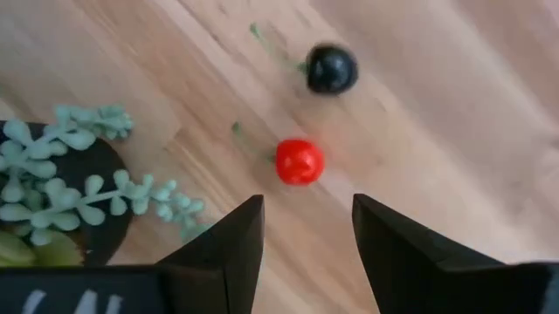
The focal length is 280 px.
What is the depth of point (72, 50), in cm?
16.3
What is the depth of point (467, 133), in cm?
13.8
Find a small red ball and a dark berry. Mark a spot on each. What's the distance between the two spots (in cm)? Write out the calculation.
Small red ball: pixel (300, 163), depth ~ 14.1 cm
Dark berry: pixel (332, 69), depth ~ 12.3 cm
Offset in the image plane ~ 4.3 cm
Depth offset = 14.1 - 12.3 = 1.8 cm
Straight-line distance = sqrt(offset in the image plane**2 + depth offset**2) = sqrt(4.3**2 + 1.8**2) = 4.7 cm
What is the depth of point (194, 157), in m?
0.169
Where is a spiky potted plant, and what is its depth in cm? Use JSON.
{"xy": [52, 188], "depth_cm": 11.8}
